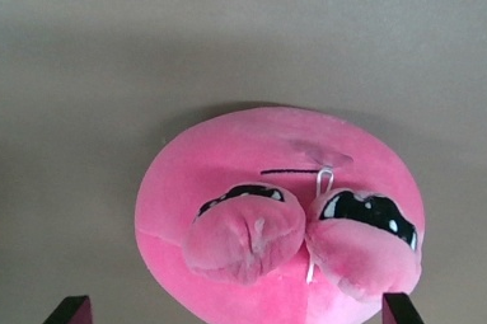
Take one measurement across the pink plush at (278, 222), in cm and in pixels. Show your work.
Real size ≈ 16.1 cm
Edge pixels: (171, 293), (390, 150)
Apparent size = √((390 − 171)² + (293 − 150)²) = 262 px
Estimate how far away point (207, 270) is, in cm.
21.2
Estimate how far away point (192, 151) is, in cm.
29.4
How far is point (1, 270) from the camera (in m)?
0.413
